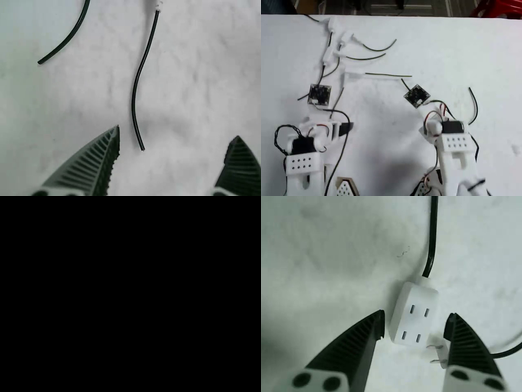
Guess how far point (166, 158) is from the lens.
A. 16cm
B. 76cm
C. 7cm
D. 35cm
A.
Along the viewing direction, how far away is point (176, 146)?
A. 16cm
B. 8cm
A.
Can you measure point (242, 34) to point (249, 130)?
A. 6cm
B. 12cm
C. 8cm
C.
How far does the camera sit from point (215, 79)?
A. 8cm
B. 16cm
B.
How far from the camera would you say point (242, 34) is?
A. 25cm
B. 16cm
B.
Determine whether point (53, 16) is located at a distance greater than 9cm from the camera.
A. No
B. Yes
B.
distance camera point (14, 147)
A. 18cm
B. 9cm
A.
what depth is point (249, 130) at
A. 27cm
B. 5cm
C. 9cm
D. 16cm
D.
